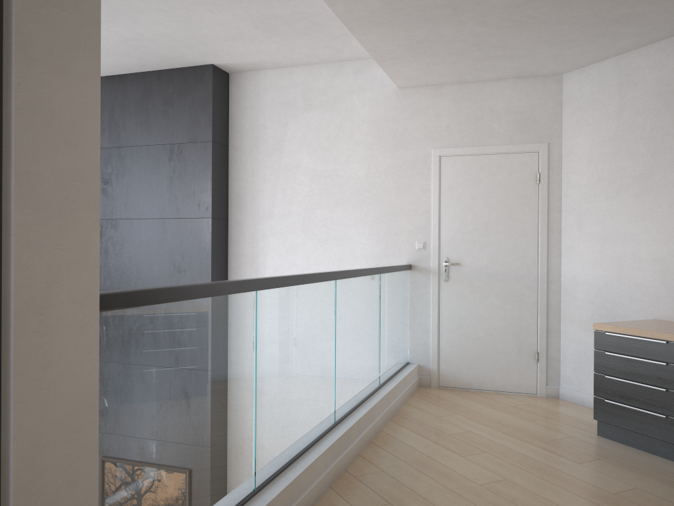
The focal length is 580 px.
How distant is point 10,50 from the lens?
1204mm

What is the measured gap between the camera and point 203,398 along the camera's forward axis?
2.06m

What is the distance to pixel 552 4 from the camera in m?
3.50

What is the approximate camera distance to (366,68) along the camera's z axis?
543 centimetres

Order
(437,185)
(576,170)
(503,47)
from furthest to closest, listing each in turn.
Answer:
(437,185) → (576,170) → (503,47)

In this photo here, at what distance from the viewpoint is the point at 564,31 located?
3919mm

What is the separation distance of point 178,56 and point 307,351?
3585mm

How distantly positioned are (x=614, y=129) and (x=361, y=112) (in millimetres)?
2165

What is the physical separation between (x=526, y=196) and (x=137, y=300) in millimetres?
3986

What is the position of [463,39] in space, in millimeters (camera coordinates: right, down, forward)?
(883, -1492, 4089)

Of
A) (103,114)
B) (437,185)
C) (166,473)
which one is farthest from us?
(103,114)

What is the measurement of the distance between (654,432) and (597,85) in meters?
2.61

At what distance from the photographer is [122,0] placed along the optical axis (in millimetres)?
4183

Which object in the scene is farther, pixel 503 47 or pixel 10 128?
pixel 503 47

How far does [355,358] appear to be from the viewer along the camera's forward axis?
376cm

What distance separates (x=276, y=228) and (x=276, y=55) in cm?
162

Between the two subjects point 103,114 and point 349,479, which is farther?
point 103,114

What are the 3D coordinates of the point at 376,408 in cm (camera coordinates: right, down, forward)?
(27, 105, 392)

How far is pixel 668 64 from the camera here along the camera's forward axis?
4.03 metres

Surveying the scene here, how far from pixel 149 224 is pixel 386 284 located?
267cm

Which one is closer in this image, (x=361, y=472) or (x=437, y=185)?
(x=361, y=472)

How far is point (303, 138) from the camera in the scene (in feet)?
18.5

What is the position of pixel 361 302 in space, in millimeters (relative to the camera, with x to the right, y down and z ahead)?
(164, 331, 3888)
